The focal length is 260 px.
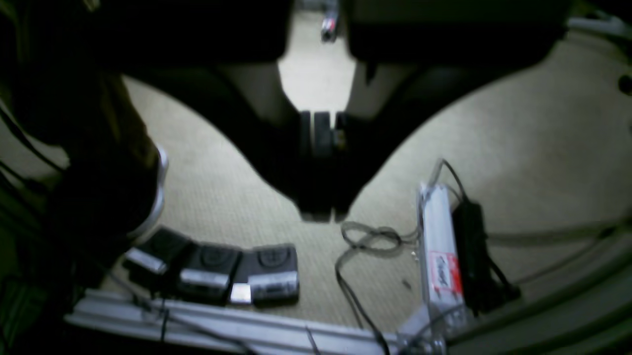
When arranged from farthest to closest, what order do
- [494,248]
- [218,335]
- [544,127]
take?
1. [544,127]
2. [494,248]
3. [218,335]

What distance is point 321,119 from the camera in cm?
9.8

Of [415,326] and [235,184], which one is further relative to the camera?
[235,184]

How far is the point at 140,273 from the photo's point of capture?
554mm

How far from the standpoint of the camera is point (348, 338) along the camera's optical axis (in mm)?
464

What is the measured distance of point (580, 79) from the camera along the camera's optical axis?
1.02 meters

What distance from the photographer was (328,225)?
0.65 meters

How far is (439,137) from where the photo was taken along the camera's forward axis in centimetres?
84.9

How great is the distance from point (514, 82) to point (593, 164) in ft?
1.34

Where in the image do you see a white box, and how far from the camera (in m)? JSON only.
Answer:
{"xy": [440, 246], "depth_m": 0.545}

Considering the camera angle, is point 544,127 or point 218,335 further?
point 544,127

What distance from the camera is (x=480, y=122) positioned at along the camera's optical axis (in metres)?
0.89

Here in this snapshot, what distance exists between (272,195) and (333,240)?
0.21 m

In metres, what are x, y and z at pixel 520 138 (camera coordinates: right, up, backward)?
(0.638, 0.123, -0.842)

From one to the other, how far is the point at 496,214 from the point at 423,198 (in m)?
0.20

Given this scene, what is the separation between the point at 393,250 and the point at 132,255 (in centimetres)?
57.1

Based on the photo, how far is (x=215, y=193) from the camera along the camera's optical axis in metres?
0.72

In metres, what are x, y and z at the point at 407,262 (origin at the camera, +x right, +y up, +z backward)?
(0.203, -0.189, -0.593)
